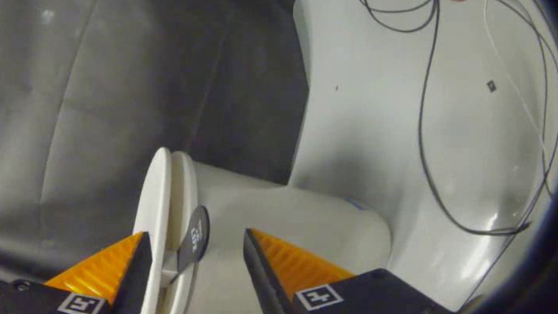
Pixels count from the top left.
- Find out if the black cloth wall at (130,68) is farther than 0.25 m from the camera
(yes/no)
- yes
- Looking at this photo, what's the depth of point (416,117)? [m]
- about 0.315 m
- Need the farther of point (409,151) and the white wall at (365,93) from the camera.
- the white wall at (365,93)
